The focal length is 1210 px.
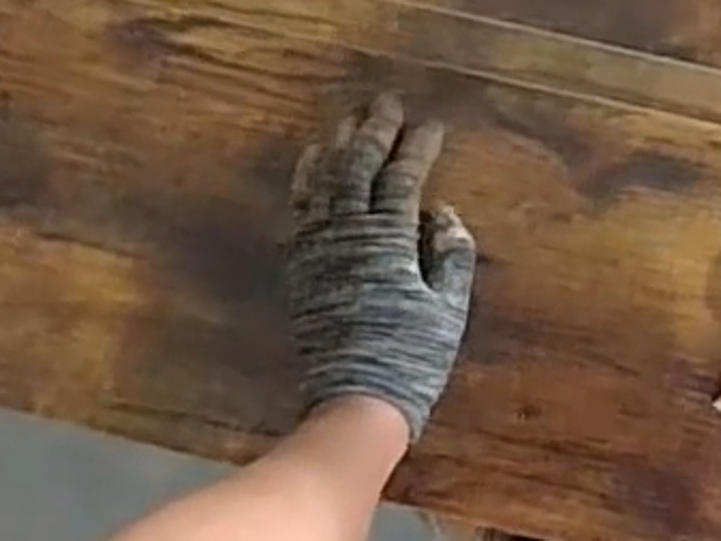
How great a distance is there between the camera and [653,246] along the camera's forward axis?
639mm

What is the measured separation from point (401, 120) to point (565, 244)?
0.364 feet

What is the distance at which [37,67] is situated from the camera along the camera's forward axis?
0.704 meters

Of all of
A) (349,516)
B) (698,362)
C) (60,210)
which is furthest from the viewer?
(60,210)

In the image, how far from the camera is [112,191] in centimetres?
68.8

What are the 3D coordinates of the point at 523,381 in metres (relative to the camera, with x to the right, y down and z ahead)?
(0.089, 0.060, 0.654)

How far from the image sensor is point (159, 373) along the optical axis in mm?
684

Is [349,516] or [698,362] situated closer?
[349,516]

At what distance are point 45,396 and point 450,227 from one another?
0.247 metres

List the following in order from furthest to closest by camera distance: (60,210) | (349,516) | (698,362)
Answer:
(60,210) → (698,362) → (349,516)

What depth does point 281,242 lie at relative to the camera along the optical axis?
674 mm

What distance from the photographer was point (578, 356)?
2.132ft

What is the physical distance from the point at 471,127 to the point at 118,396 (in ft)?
0.804

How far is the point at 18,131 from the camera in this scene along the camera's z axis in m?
0.699

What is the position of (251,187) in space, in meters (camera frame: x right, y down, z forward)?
(-0.059, -0.046, 0.675)

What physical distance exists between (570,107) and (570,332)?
0.122m

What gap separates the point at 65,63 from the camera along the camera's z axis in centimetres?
70.1

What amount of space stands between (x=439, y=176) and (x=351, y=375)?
0.377 ft

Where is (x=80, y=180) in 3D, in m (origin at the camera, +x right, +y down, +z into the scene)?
(-0.155, -0.051, 0.695)

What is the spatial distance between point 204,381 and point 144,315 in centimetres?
4.9

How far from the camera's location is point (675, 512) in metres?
0.638

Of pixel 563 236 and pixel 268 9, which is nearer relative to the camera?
pixel 563 236

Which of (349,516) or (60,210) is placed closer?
(349,516)
